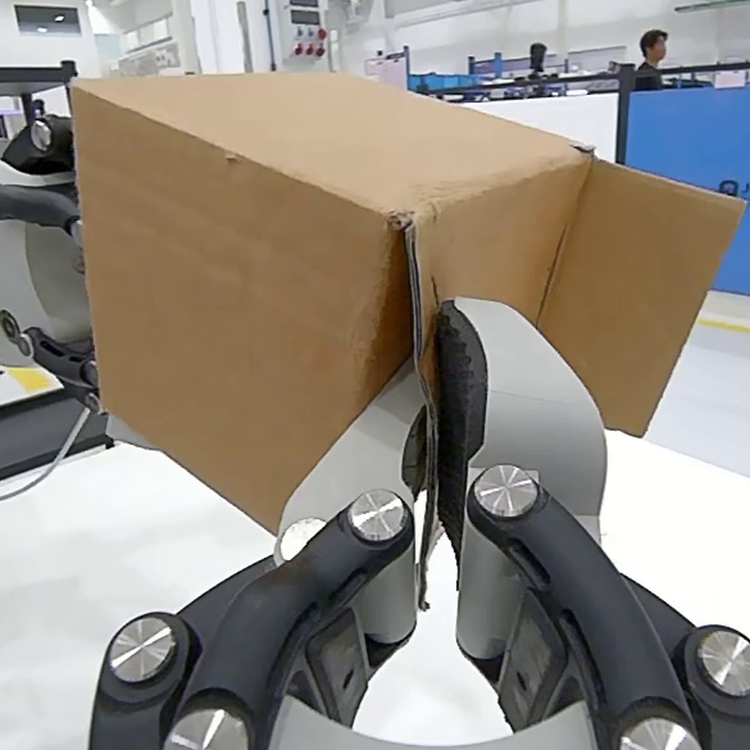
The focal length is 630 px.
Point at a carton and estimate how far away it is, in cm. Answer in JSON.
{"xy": [237, 266], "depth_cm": 11.6}
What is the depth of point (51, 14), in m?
5.579
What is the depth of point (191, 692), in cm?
6.4
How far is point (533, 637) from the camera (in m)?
0.080
